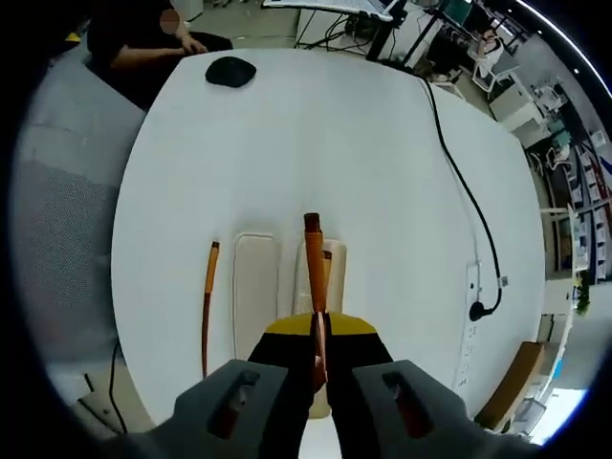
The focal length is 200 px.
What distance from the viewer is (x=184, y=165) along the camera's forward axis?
0.741 ft

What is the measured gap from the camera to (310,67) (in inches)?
11.91

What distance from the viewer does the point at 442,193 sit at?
0.288 m

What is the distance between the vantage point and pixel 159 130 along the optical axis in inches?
8.99

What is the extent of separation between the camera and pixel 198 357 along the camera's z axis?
0.180m

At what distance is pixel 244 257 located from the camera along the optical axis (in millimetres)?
216

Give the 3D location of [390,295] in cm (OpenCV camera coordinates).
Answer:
(9.7, 9.2, 23.8)

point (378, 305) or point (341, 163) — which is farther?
point (341, 163)

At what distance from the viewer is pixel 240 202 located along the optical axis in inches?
9.06

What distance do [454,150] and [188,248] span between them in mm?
485

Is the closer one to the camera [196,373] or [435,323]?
[196,373]

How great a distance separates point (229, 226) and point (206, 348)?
6.20 inches

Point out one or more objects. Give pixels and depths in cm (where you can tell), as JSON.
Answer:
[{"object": "black cable", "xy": [471, 200]}, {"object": "loose utensil", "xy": [207, 304], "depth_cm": 19.8}, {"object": "brown-handled utensil", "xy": [314, 268]}, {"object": "lid", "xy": [254, 292], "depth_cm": 21.0}, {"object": "case", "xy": [336, 263], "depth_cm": 21.7}]

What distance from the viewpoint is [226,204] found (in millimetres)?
227

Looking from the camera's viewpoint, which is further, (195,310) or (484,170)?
(484,170)

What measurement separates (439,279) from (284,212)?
9.59 inches

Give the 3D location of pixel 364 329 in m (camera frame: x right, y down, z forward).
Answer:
(0.022, 0.048, 0.082)

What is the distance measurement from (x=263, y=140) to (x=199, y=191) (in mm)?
110
